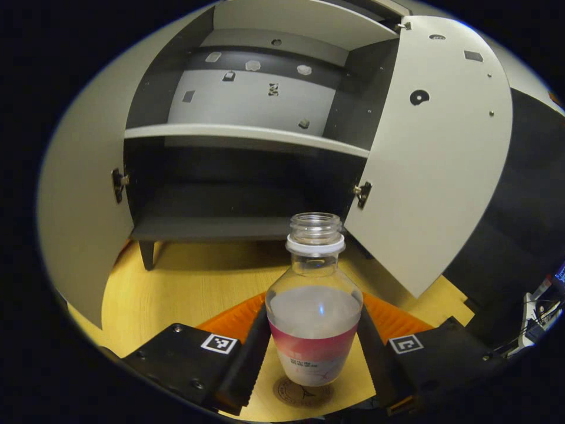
Question: Are the camera and the bottle separated by more than 7 inches? (yes/no)
Answer: no

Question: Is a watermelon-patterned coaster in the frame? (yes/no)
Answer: no

Question: How far off is the open cabinet near column 232, row 135 from the surface at column 395, row 280?
Answer: 19.2 inches

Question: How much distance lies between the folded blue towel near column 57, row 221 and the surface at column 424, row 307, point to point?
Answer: I don't see a folded blue towel.

